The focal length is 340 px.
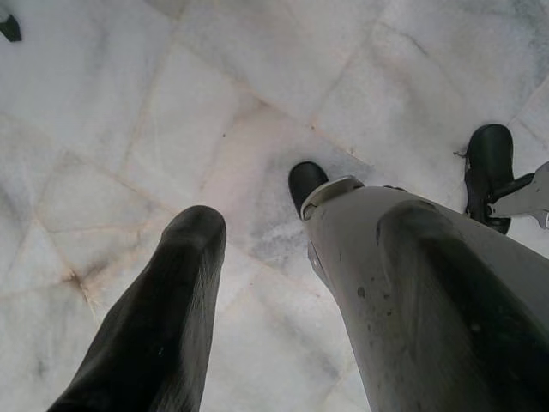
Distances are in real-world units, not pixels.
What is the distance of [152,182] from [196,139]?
0.361 feet

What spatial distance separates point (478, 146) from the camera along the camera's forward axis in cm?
56.7

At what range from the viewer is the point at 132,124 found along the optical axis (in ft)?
1.93

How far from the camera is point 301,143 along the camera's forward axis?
58.6 cm

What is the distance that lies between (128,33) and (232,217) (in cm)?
34.8

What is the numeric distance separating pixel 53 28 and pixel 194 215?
25.77 inches

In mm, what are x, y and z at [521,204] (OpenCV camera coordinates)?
(325, -9, 466)

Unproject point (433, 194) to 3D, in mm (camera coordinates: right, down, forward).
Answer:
(265, -28, 596)

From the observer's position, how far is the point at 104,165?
603 millimetres

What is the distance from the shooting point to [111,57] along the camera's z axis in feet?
1.86

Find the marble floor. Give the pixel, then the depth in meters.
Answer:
(129,112), 0.583 meters

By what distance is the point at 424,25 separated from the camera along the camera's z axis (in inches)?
21.55

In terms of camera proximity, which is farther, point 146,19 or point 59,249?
point 59,249

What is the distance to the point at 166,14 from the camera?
55.1 cm

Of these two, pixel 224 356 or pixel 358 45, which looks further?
pixel 224 356

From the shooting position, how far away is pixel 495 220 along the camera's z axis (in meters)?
0.55

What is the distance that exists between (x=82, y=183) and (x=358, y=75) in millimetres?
509

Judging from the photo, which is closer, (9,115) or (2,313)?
(9,115)
